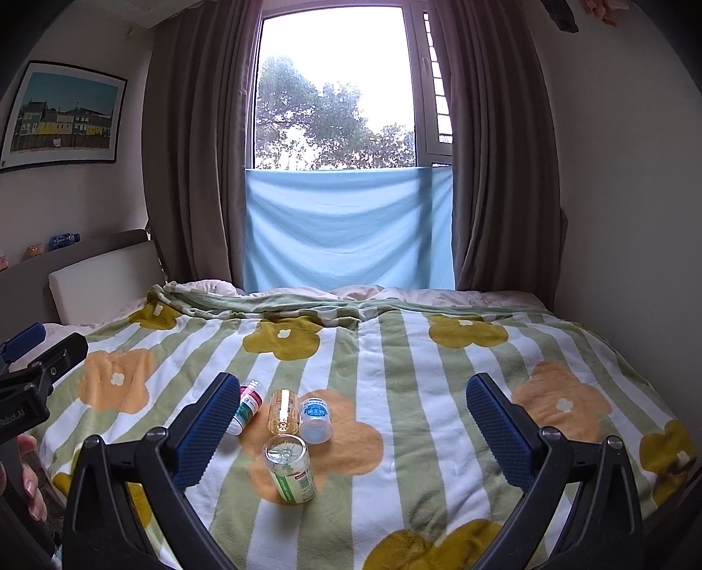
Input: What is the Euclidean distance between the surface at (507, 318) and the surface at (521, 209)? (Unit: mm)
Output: About 571 mm, straight-line.
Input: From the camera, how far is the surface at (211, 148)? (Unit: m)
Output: Its depth is about 0.970 m.
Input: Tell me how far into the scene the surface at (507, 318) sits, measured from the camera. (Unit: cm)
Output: Somewhere near 88.1 cm.
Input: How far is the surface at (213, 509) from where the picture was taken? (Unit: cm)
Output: 28.3 cm from the camera.
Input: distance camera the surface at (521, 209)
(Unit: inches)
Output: Looks like 41.1 in.
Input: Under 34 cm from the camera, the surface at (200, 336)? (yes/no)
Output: no
